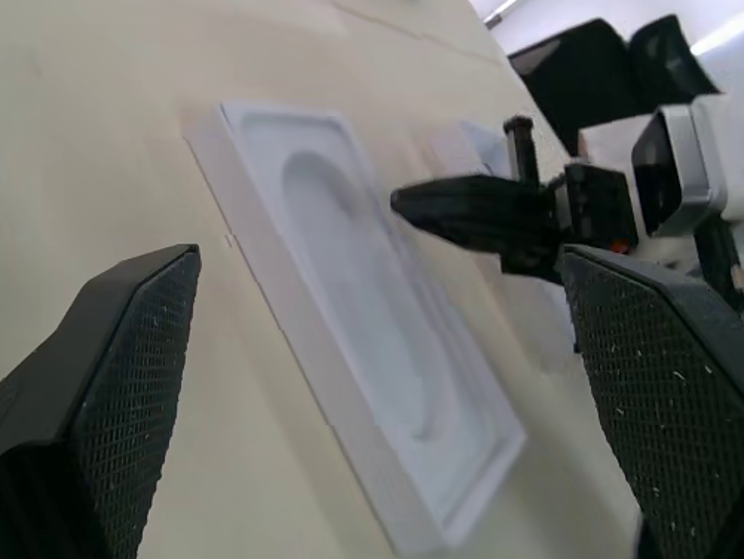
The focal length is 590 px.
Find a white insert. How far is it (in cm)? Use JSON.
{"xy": [431, 433], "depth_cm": 24.0}
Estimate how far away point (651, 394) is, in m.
0.075
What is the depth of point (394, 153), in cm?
37.1
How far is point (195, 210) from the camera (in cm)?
21.6
